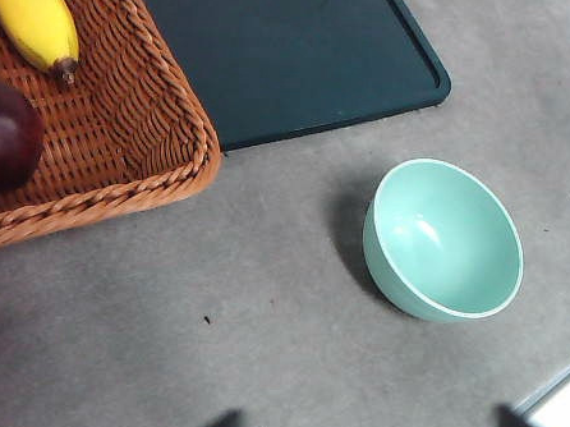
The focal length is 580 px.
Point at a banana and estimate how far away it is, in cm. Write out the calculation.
Pixel: (27, 4)
Edge pixels: (10, 37), (64, 3)
Apparent span = sqrt((64 - 10)**2 + (37 - 3)**2) = 64 px
Actual span ~ 3.5 cm
Distance = focal length * actual span / apparent span = 580 * 3.5 / 64 = 31.7 cm
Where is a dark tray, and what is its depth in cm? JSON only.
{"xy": [283, 55], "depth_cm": 45.7}
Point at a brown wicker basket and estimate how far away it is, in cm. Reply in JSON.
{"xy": [129, 141], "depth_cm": 34.7}
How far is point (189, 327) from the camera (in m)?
0.34
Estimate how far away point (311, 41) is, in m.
0.48
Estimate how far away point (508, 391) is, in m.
0.43
